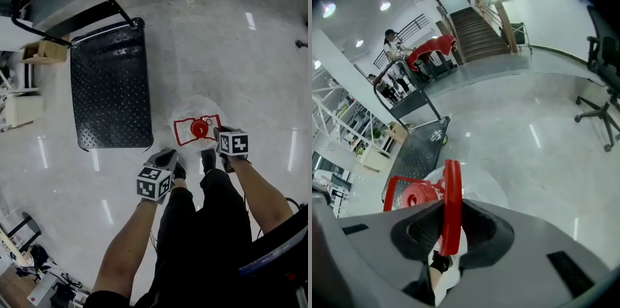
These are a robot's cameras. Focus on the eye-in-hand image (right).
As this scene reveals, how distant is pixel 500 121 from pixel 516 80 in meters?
0.471

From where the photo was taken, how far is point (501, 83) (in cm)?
78.1

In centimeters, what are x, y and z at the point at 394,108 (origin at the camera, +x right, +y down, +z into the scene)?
(-70.0, -46.1, 69.5)

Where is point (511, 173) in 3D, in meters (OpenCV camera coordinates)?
(0.301, 0.128, 0.577)

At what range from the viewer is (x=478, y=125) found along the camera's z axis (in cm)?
88.5

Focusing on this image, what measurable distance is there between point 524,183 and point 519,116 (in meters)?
0.603

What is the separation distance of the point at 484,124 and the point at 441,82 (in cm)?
131.8

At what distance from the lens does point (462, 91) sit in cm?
90.7

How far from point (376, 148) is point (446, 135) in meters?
1.233

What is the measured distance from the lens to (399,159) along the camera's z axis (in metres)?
0.800

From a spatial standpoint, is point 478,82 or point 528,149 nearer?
point 528,149

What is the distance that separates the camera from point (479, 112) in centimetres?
98.0

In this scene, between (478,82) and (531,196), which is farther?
(478,82)

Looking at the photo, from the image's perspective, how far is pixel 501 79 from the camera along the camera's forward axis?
2.461ft

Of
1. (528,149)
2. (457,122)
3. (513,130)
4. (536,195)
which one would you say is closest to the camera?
(536,195)

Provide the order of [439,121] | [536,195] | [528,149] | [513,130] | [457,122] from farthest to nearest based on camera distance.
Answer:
[457,122]
[439,121]
[513,130]
[528,149]
[536,195]

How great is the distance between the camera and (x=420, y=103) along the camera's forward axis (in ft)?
2.150

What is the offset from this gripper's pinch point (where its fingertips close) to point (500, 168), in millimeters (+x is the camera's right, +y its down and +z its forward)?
(262, 42, 516)

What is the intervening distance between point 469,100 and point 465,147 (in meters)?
0.611

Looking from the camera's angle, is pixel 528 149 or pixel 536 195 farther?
pixel 528 149

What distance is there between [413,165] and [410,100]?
56.2cm

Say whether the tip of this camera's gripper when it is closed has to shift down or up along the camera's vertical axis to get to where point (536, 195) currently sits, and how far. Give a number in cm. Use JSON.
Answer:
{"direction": "down", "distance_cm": 18.8}

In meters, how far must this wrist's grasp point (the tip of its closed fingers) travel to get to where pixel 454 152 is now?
0.725

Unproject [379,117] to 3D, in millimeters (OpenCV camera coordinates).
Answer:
(-1386, -617, 1044)

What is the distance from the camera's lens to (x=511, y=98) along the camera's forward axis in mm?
897

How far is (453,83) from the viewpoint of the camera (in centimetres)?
108.7

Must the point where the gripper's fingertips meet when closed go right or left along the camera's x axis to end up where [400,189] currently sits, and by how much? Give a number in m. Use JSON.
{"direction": "left", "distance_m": 0.518}
